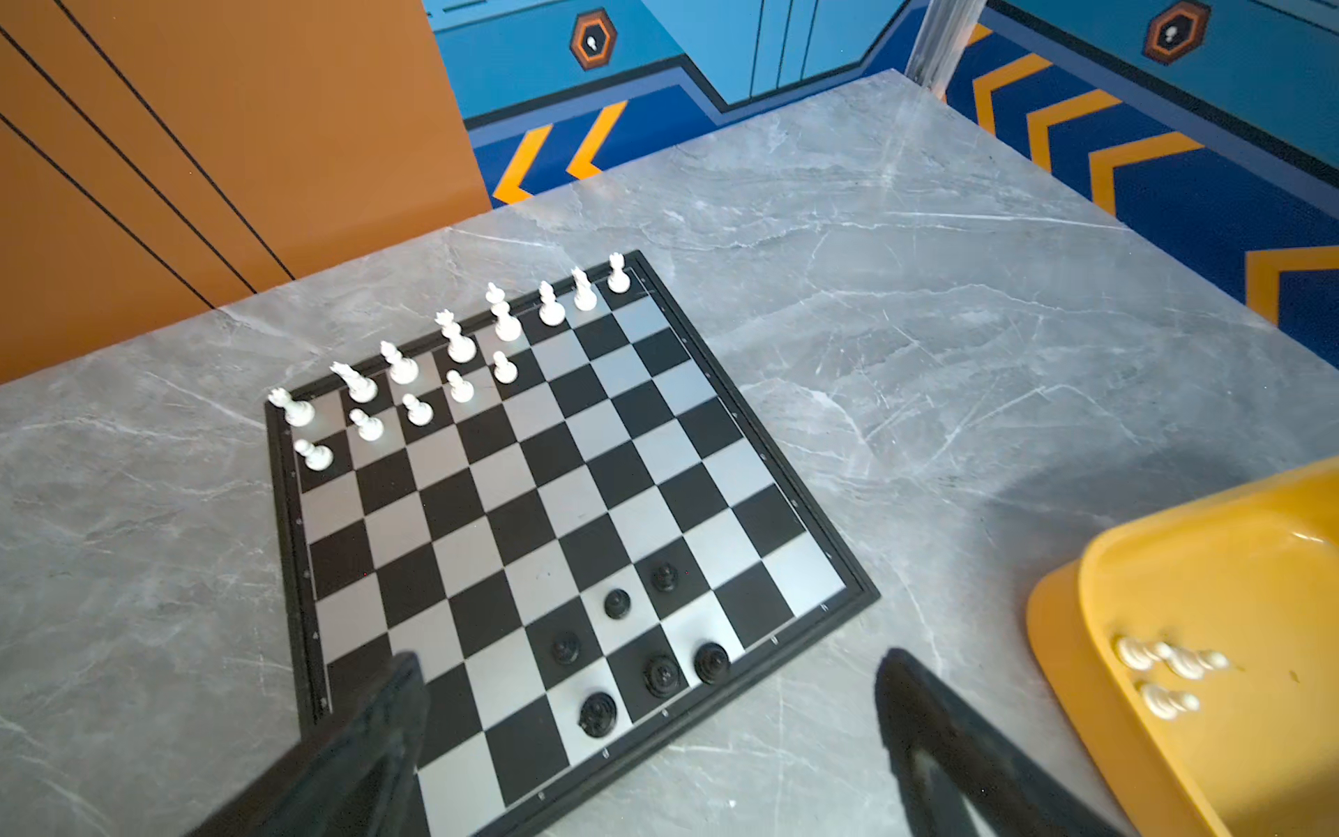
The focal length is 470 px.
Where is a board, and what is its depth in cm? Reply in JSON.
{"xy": [507, 507], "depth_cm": 30.9}
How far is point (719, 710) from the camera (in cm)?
25.3
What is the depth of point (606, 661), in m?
0.264
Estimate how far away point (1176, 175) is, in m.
0.462
